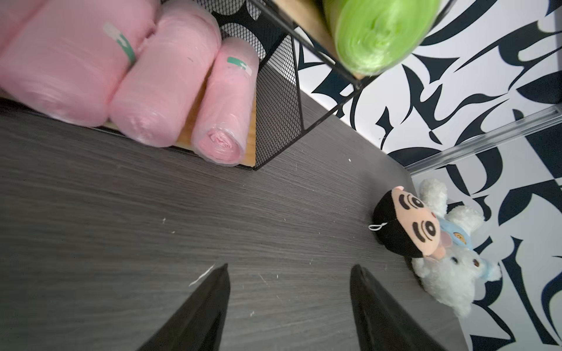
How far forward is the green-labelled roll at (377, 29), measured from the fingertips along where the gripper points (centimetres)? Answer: 3.9 cm
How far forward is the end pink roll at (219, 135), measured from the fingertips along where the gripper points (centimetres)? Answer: 10.2 cm
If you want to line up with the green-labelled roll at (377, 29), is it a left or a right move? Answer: right
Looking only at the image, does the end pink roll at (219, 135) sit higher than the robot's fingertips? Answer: yes
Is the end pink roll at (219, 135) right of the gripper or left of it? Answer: left
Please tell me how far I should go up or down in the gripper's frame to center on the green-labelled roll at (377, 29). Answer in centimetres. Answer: up 10.0 cm
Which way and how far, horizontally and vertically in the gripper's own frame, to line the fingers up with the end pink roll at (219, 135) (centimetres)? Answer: left 5.8 cm, then up 3.5 cm
